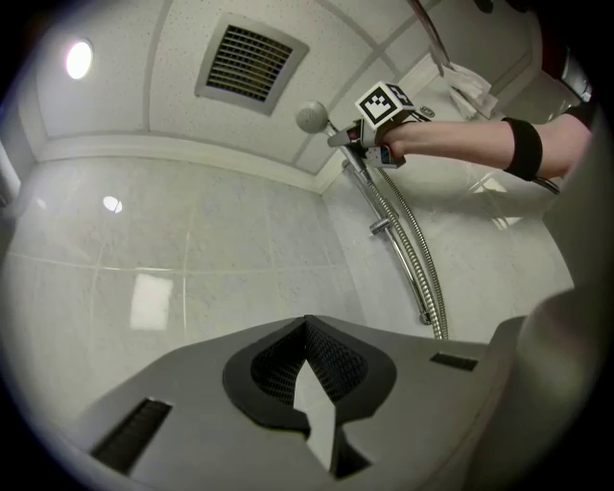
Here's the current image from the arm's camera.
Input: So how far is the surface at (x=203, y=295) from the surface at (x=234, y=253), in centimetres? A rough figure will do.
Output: ~13 cm
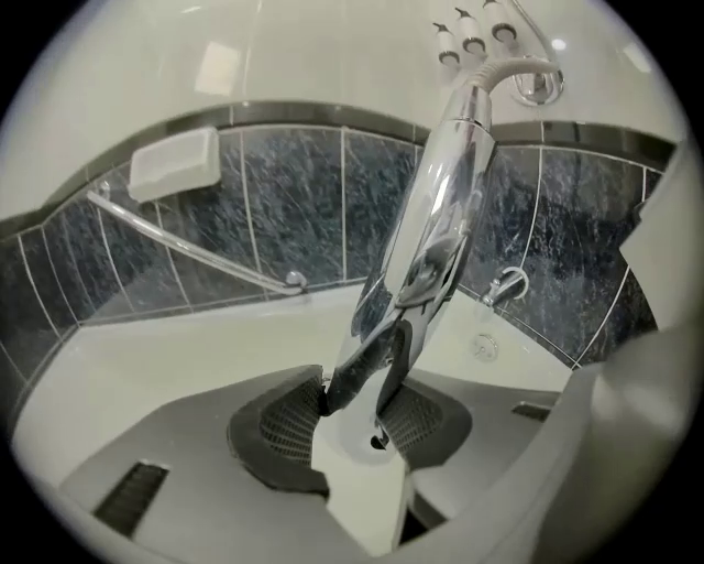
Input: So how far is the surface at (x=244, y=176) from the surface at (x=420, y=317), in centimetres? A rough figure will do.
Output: ~42 cm
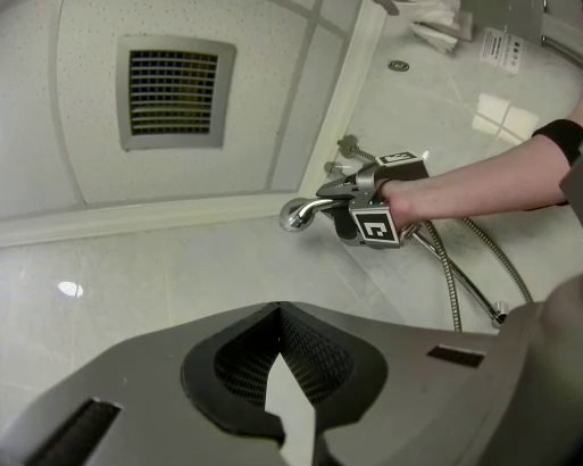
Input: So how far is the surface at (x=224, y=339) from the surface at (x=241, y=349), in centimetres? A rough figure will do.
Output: ~1 cm
